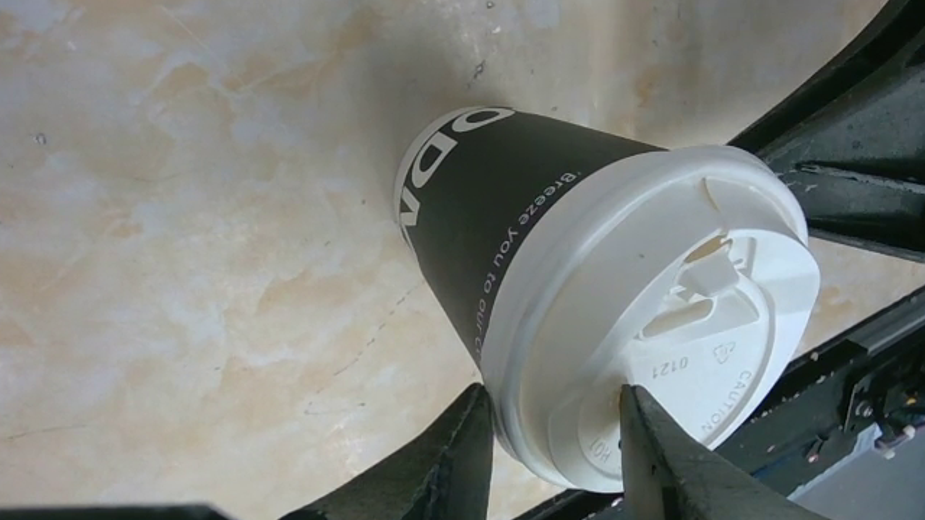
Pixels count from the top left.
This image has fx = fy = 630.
The white lid @ 658,296: nearer than 0.7 in to the end effector's fingertips?

No

